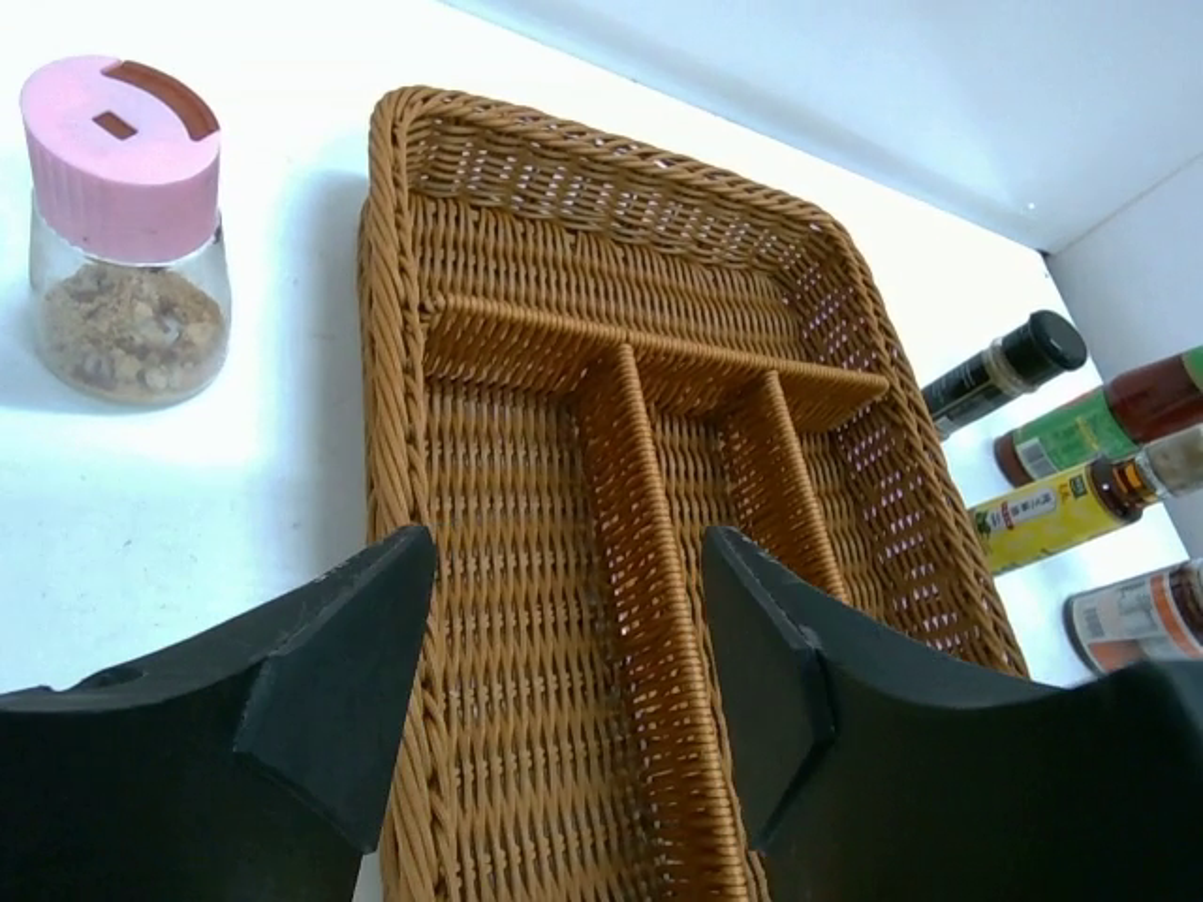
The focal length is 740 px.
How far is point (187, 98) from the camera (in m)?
0.208
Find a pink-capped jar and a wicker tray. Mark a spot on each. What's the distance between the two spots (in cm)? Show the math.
Pink-capped jar: pixel (126, 252), depth ≈ 20.7 cm
Wicker tray: pixel (632, 348), depth ≈ 31.7 cm
Gap across the image ≈ 15.1 cm
Depth gap = 31.7 - 20.7 = 11.0 cm
Straight-line distance = √(gap across the image² + depth gap²) = √(15.1² + 11.0²) = 18.7 cm
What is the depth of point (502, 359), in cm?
31.4
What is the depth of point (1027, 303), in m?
0.681
